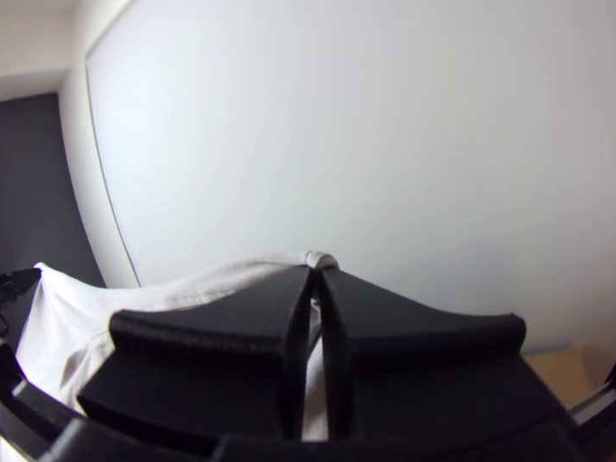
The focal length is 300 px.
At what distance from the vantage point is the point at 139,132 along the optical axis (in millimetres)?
810

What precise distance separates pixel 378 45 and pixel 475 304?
1.844ft

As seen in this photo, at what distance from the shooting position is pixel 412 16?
39.2cm

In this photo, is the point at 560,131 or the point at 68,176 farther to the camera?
the point at 68,176

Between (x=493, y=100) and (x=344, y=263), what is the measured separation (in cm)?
45.6

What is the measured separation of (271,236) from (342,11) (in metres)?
0.53

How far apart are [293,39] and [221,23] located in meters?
0.21

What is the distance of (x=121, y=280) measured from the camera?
4.216 ft

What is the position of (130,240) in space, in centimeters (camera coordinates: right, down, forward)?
(-73.9, 6.1, 106.9)

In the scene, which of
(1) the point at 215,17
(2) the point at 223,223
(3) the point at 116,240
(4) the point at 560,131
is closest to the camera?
(4) the point at 560,131

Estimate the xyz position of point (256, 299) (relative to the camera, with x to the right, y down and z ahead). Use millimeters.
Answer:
(-12, 16, 65)

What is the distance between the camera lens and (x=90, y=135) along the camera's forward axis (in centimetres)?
99.6

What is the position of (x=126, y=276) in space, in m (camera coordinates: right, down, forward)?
(-0.883, 0.248, 1.230)

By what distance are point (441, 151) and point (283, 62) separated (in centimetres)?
36.1

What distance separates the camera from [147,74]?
28.08 inches

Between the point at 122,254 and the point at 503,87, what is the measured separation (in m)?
1.47

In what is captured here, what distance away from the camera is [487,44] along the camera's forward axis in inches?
14.08

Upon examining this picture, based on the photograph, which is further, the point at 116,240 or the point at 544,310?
the point at 116,240

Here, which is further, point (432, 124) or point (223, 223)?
point (223, 223)

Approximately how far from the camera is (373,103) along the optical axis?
493mm

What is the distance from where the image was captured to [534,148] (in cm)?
39.5

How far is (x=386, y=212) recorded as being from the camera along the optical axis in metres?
0.57

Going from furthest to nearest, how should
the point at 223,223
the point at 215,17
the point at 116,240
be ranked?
1. the point at 116,240
2. the point at 223,223
3. the point at 215,17
